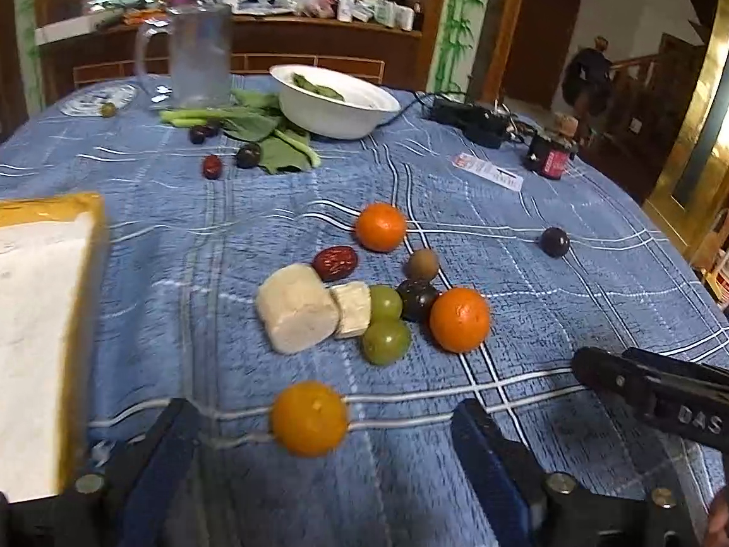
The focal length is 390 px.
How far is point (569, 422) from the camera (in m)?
0.18
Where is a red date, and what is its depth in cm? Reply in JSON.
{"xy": [335, 261], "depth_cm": 24.0}
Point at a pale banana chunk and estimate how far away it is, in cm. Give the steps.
Position in the image: (297, 309)
Edge pixels: (279, 269), (313, 345)
Size in the image = √((313 - 279)² + (345 - 269)²) = 83 px
Actual size ≈ 4.3 cm
Depth = focal length · actual size / size in the image = 390 · 4.3 / 83 = 20.2 cm
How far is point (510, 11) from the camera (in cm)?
86.2
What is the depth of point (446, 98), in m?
0.53
